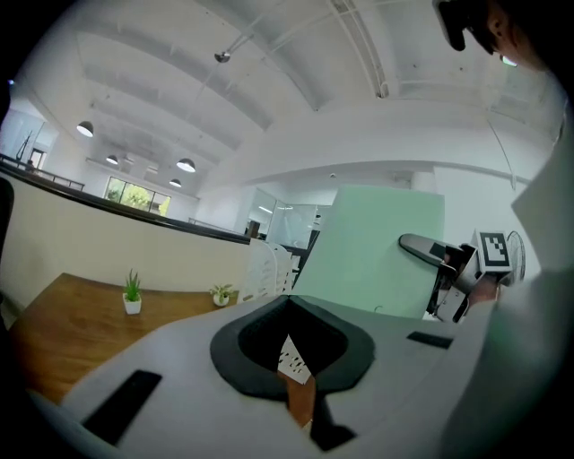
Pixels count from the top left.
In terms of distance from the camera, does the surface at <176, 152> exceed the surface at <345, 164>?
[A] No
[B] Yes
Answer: B
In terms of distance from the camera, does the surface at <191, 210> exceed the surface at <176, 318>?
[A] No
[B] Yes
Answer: B
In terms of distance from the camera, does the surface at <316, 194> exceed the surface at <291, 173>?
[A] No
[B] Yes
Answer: B
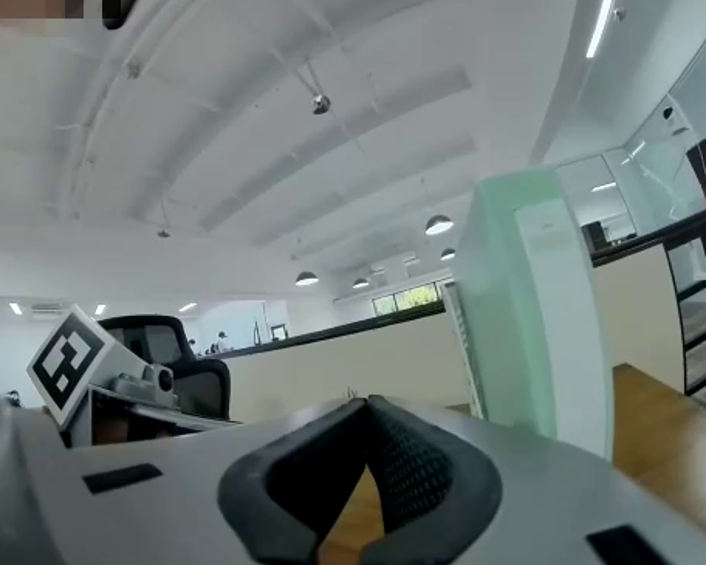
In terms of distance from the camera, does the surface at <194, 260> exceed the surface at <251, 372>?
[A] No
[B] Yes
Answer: B
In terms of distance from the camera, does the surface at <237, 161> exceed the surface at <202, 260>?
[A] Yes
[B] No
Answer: B
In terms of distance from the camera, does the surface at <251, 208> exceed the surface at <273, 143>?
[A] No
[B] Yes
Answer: B
